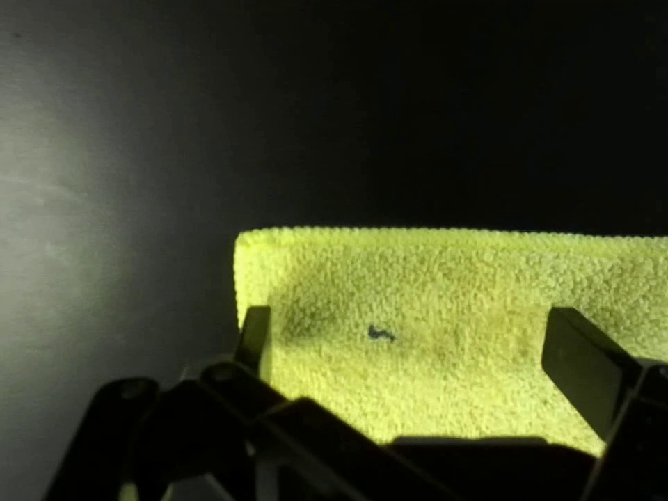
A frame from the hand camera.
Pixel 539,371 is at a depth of 17.2 cm.
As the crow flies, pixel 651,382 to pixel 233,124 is 12.5 cm.
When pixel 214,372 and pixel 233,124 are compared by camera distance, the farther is pixel 233,124.
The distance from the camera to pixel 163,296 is 16.8 cm.
